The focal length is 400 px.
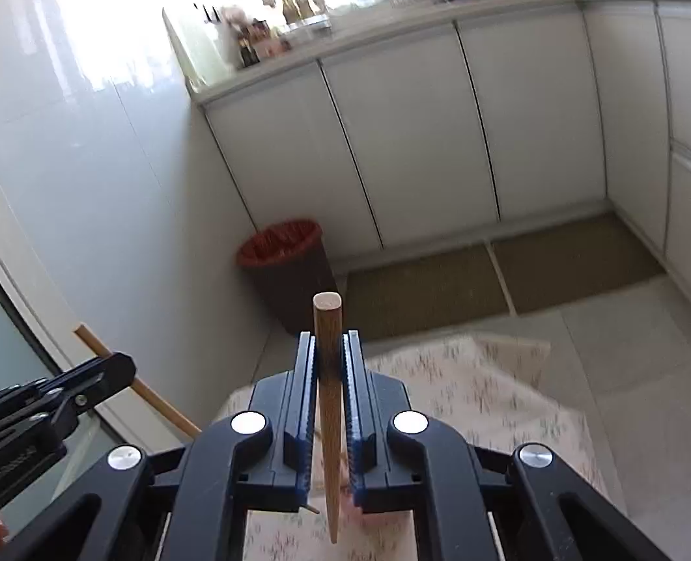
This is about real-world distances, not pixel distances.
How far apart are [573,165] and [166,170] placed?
1199 millimetres

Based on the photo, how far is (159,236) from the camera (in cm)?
86.7

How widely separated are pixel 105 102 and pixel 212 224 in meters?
0.475

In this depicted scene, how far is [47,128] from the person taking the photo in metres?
0.555

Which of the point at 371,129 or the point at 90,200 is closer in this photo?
the point at 90,200

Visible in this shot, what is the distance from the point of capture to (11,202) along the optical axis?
1.556 feet

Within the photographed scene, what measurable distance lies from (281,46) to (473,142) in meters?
0.853

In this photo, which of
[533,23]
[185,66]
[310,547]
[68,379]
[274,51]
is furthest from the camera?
[274,51]

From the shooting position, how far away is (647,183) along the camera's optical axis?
826mm

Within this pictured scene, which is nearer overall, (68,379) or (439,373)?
(68,379)

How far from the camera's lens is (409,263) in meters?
1.373

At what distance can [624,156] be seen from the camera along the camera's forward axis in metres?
0.923

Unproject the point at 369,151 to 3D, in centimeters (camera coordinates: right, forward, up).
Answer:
(7.4, 115.1, 38.3)

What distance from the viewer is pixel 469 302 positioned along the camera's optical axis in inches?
44.03

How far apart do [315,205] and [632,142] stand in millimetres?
995

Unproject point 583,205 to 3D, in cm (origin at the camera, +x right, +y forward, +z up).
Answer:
(80.7, 117.1, 23.7)

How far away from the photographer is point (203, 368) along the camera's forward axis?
93.9 cm

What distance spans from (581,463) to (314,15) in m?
1.701

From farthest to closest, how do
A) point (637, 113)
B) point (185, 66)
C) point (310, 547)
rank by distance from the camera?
point (185, 66) → point (637, 113) → point (310, 547)

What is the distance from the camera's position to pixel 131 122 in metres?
0.801

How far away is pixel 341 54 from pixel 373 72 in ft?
0.340

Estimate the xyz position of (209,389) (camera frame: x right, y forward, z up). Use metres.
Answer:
(-0.337, 0.942, -0.278)

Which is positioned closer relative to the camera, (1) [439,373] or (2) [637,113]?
(1) [439,373]
